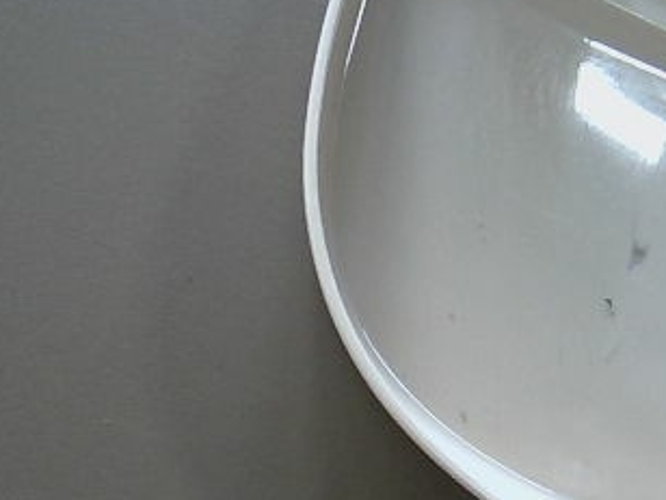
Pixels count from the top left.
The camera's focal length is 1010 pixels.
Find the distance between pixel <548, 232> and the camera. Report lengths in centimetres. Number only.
28.4

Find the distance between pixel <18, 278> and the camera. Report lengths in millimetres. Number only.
259

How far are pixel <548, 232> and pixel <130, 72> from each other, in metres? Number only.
0.123

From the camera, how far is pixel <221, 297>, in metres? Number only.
0.268

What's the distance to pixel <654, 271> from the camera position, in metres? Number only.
0.287

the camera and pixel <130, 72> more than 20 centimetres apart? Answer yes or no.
yes

